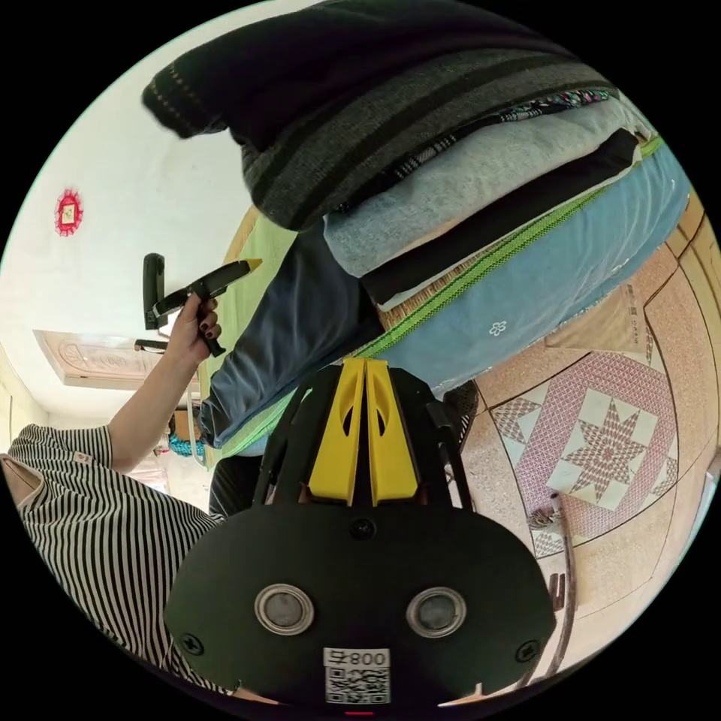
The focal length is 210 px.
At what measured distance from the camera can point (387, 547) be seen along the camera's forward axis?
1.62 inches

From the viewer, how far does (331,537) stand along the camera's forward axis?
0.04 metres

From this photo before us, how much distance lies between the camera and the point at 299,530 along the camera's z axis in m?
0.04
